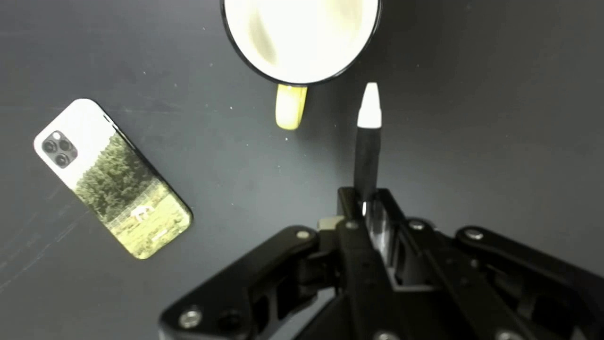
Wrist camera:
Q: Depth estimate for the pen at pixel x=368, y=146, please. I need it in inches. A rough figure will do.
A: 6 inches
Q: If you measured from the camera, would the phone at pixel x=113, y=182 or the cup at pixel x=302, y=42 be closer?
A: the cup
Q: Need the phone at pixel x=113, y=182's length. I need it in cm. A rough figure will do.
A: 15 centimetres
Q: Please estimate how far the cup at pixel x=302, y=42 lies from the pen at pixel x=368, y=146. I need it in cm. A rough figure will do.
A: 16 centimetres
